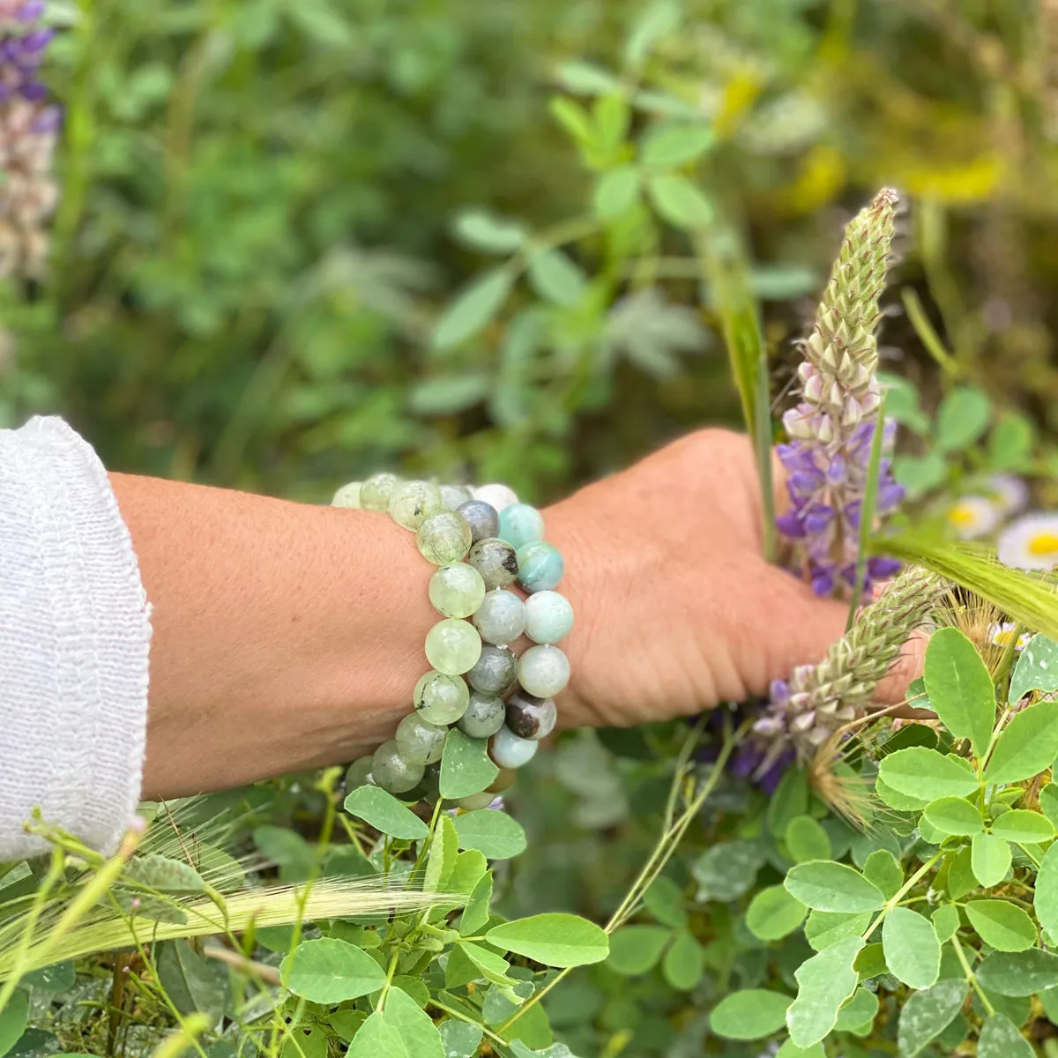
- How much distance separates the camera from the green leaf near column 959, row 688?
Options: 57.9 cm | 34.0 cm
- 34.0 cm
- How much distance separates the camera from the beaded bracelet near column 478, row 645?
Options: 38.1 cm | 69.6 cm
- 38.1 cm
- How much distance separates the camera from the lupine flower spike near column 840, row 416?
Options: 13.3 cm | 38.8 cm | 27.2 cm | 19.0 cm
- 38.8 cm
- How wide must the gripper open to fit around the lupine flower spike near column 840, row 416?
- 2.4 cm
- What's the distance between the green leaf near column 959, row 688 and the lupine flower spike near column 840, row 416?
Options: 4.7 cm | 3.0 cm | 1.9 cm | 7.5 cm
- 7.5 cm
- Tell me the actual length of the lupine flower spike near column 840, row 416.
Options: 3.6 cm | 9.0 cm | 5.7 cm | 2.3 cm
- 9.0 cm
